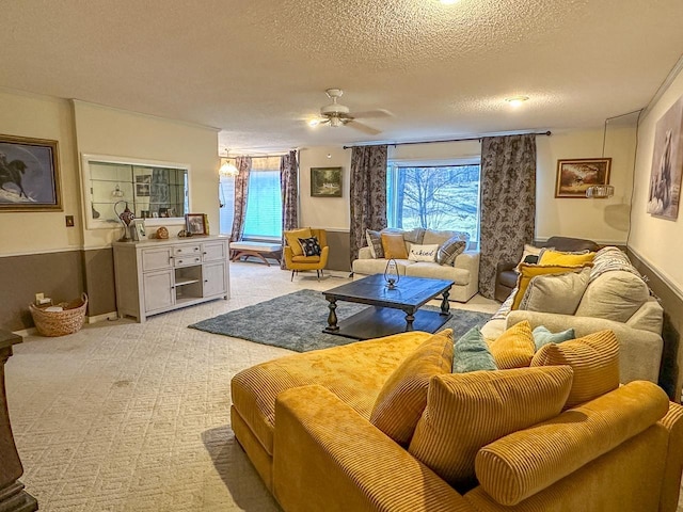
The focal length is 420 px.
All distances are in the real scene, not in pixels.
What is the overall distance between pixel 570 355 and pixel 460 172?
539cm

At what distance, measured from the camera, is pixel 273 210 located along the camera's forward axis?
27.9 feet

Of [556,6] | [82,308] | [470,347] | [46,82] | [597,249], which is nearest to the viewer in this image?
[470,347]

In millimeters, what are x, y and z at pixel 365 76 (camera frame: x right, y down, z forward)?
(183, -1368, 3178)

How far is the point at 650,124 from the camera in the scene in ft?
13.3

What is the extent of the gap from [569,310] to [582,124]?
331 centimetres

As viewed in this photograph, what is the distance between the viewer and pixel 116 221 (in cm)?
462

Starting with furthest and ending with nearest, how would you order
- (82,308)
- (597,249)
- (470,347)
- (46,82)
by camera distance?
(597,249)
(82,308)
(46,82)
(470,347)

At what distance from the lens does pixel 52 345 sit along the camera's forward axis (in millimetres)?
3756

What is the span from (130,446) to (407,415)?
1.74 meters

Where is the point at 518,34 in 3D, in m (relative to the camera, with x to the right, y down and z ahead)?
(1.01, -1.26, 2.38)

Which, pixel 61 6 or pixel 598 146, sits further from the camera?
pixel 598 146

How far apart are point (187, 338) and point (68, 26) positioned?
266cm

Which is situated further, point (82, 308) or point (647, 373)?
point (82, 308)

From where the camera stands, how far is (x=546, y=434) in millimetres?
1136

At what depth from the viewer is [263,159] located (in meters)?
8.38

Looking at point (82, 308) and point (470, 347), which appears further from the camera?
point (82, 308)

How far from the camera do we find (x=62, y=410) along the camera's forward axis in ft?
8.70

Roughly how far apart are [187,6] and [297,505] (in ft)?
7.62

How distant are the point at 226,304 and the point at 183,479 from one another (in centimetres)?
336

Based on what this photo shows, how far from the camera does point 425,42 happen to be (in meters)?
2.50

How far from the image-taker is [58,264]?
418 cm

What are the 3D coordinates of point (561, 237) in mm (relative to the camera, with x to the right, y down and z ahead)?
(2878, -244, 5453)
